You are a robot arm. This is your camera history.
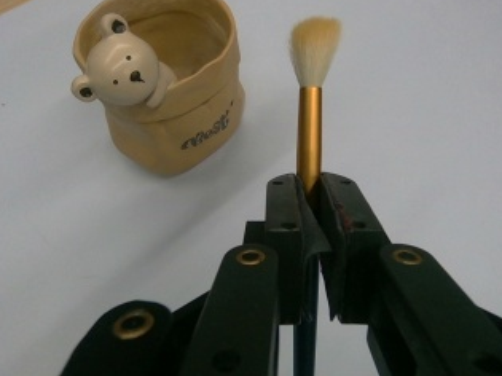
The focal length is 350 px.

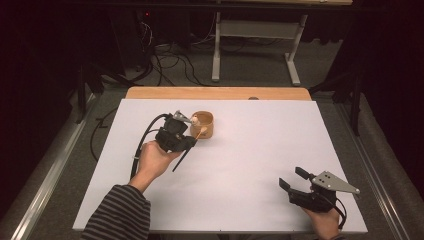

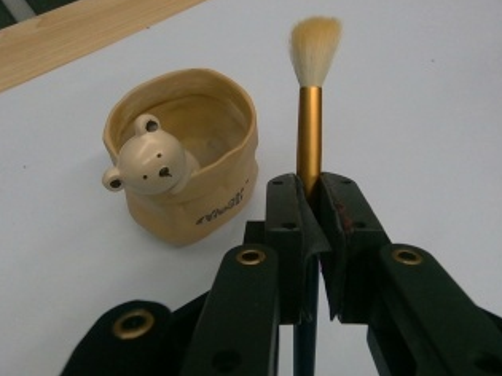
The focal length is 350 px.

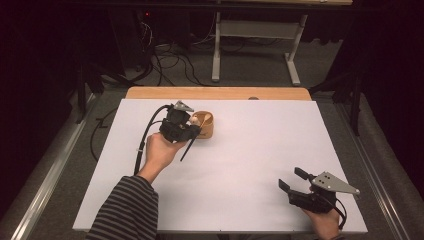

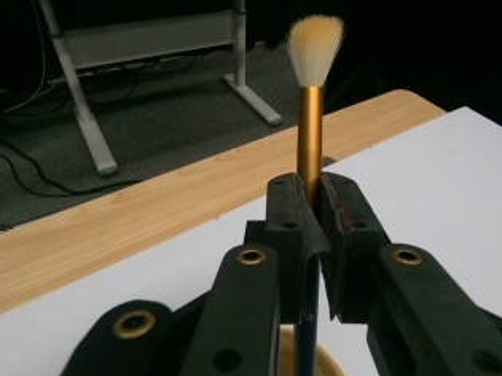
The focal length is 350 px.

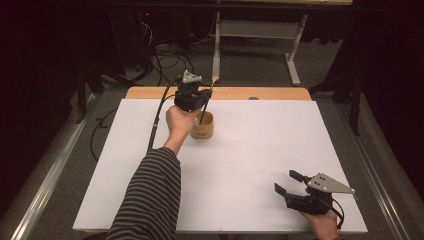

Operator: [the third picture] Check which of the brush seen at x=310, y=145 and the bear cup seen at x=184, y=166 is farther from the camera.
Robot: The bear cup.
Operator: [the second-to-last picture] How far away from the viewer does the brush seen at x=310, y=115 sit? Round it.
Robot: Around 11 cm.
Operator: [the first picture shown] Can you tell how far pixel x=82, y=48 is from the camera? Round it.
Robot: Around 17 cm.
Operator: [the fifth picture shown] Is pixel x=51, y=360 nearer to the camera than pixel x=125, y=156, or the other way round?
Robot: Pixel x=51, y=360.
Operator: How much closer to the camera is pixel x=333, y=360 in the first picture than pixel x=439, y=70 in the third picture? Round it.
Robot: 12 cm.
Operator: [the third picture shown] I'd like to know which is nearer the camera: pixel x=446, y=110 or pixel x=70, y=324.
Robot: Pixel x=70, y=324.
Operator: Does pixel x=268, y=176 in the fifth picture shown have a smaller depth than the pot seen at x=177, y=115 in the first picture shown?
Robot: No.
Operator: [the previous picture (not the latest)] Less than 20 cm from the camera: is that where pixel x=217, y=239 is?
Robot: No.
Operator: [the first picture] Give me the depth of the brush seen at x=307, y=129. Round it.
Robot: Around 11 cm.
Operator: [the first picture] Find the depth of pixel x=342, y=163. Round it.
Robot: Around 23 cm.
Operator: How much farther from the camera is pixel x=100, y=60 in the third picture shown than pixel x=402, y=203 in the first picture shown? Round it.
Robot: 8 cm.
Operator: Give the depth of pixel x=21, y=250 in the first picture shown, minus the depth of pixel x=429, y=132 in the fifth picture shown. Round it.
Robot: -21 cm.
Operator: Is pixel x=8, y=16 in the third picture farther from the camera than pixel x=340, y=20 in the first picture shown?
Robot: Yes.
